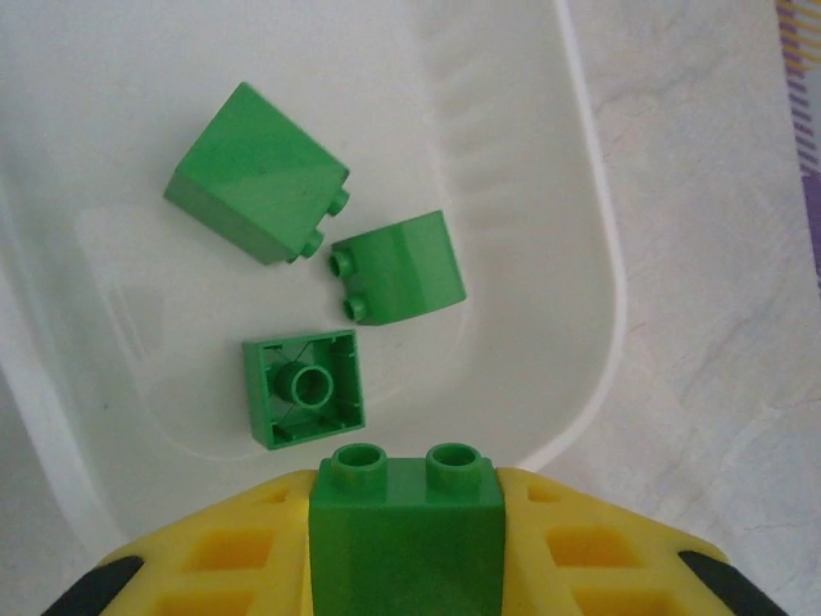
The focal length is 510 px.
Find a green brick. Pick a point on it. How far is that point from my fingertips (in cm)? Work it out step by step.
Where the fingertips would meet: at (407, 500), depth ~ 9.3 cm
Green brick: at (303, 385), depth ~ 15.7 cm
Forward = object depth - fingertip depth = 15.7 - 9.3 = 6.4 cm
Right of the fingertips ~ -3.2 cm
Down from the fingertips ~ -1.2 cm
Distance = sqrt(forward**2 + right**2 + down**2) = sqrt(6.4**2 + (-3.2)**2 + (-1.2)**2) = 7.3 cm
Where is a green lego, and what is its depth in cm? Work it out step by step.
Location: (254, 179)
Edges: (201, 136), (318, 224)
Apparent size = sqrt((318 - 201)**2 + (224 - 136)**2) = 146 px
True size ~ 3.7 cm
Distance from the camera = focal length * true size / apparent size = 510 * 3.7 / 146 = 12.9 cm
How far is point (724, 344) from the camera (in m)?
0.325
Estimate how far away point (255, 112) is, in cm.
13.4
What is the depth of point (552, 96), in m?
0.166
